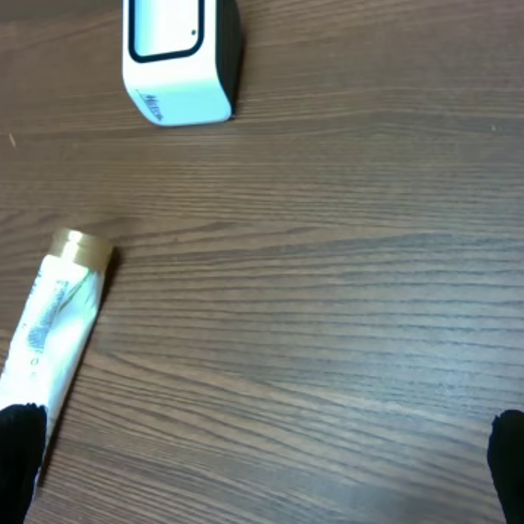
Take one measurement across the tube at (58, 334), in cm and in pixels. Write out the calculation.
Physical size ≈ 5.7 cm
Endpoints: (20, 320), (84, 345)
Apparent size = √((84 - 20)² + (345 - 320)²) = 69 px
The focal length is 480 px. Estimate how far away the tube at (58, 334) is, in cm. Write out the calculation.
Depth = focal length × physical size / apparent size = 480 × 5.7 / 69 = 39.7 cm
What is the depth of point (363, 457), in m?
0.31
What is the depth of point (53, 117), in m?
0.51
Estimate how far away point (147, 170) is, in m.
0.44
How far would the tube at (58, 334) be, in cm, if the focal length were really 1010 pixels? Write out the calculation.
Depth = focal length × physical size / apparent size = 1010 × 5.7 / 69 = 83.4 cm
